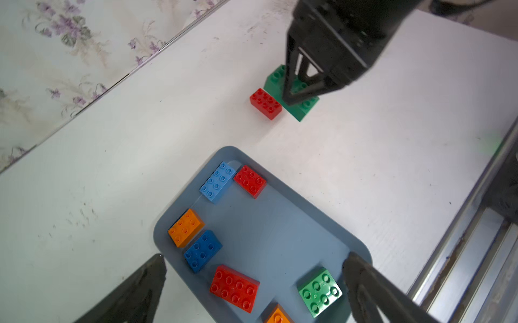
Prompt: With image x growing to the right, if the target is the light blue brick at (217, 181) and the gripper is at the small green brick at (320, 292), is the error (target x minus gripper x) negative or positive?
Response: negative

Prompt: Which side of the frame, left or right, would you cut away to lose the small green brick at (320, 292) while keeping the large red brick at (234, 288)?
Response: right

